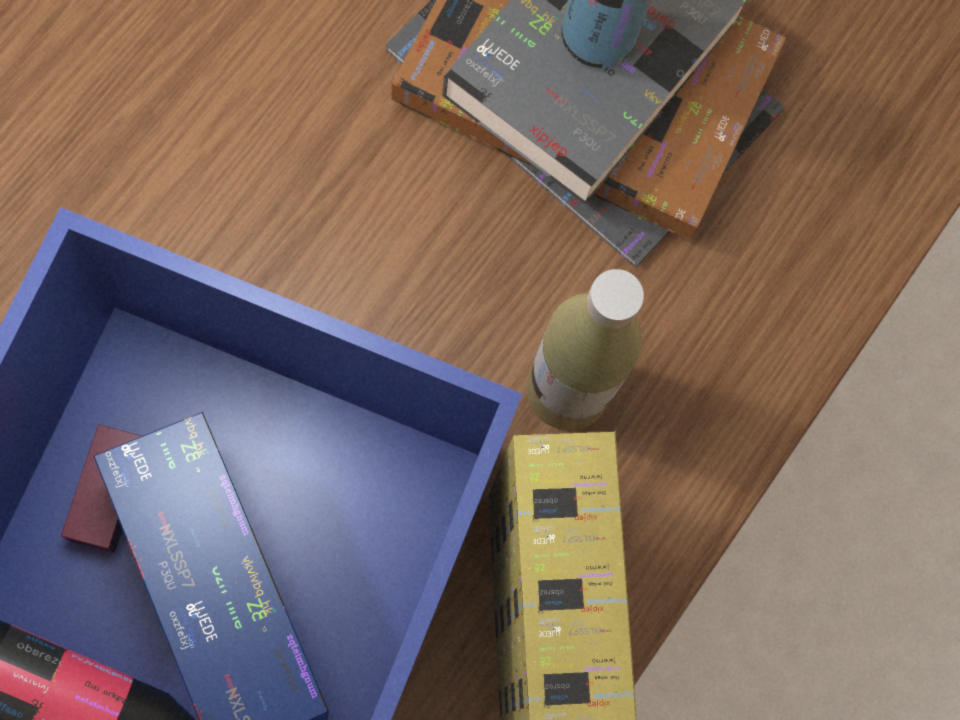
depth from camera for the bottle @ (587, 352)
Approximately 0.924 m.

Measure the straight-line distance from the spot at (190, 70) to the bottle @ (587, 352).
Close to 0.407 m.

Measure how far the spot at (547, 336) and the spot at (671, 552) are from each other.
approx 0.207 m

